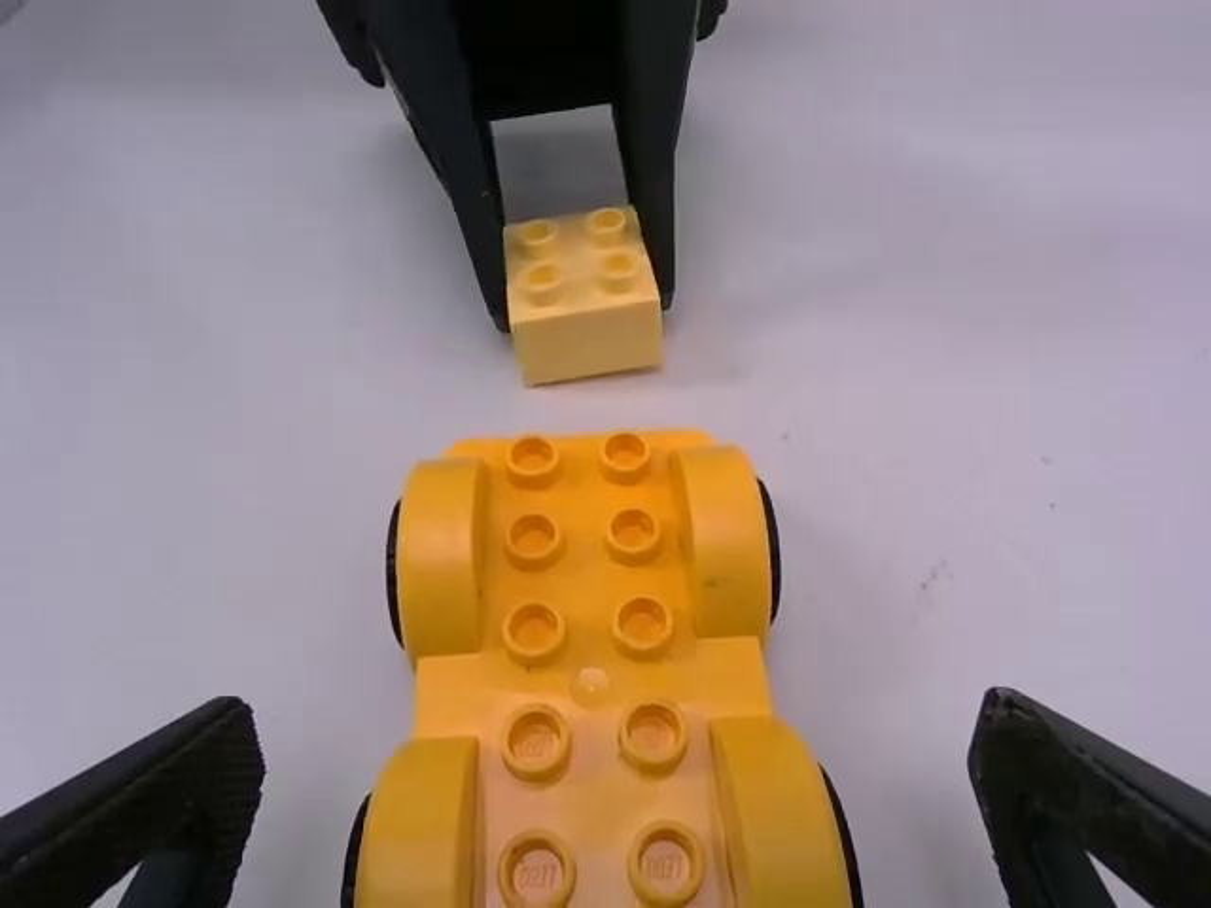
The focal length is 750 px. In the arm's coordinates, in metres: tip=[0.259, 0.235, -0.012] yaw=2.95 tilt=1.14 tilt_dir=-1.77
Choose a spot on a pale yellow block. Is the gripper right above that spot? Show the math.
Pale yellow block: pixel (587, 343)
Where the gripper would land: (612, 752)
Offset right in the picture ≈ -0.005 m
Offset up in the picture ≈ 0.090 m
Picture right, in the arm's axes = (cos(yaw), sin(yaw)) = (cos(2.95), sin(2.95)) = (-0.982, 0.190)
Picture up, in the arm's axes = (-sin(yaw), cos(yaw)) = (-0.190, -0.982)
Move = offset right * picture right + offset up * picture up = -0.005 * (-0.982, 0.190) + 0.090 * (-0.190, -0.982) = (-0.012, -0.089) m
Target = tip + move = (0.259, 0.235) + (-0.012, -0.089) = (0.247, 0.146) m
Distance to move = sqrt((-0.012)^2 + (-0.089)^2) = 0.090 m
Lined up (within 0.02 m)? 0.090 >= 0.02, so no
